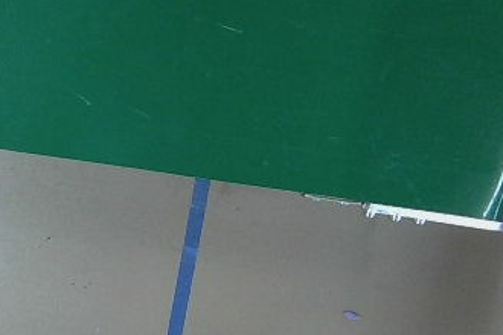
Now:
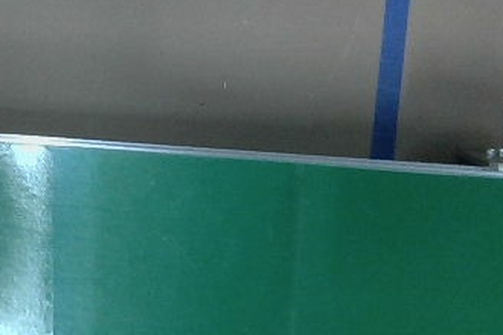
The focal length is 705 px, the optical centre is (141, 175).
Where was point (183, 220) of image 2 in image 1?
out of view
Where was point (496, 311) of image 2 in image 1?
[319, 2]
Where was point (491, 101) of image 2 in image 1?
out of view
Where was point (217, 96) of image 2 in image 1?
out of view
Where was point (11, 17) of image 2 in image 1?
out of view
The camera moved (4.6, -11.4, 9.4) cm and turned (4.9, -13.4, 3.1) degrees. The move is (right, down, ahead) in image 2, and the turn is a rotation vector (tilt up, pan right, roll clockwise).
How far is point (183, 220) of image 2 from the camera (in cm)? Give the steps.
In image 1: out of view, so can't triangulate
Depth ~ 26.7 cm
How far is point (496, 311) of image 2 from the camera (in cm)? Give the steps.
In image 1: (319, 2)
Lens distortion: small
Without the rotation = (319, 2) rotated by (-4.9, 13.4, -3.1) degrees = (495, 38)
Parallax in y = 38 - 311 = -273 px
Pixels from centre = 38 - 175 = -137 px
Depth = (focal length * move down - pixels from centre * move ahead) / parallax = (705 * (-11.4) - (-137) * 9.4) / (-273) = (-8037 - (-1287.8)) / (-273) = -6749.2 / (-273) = 24.7 cm
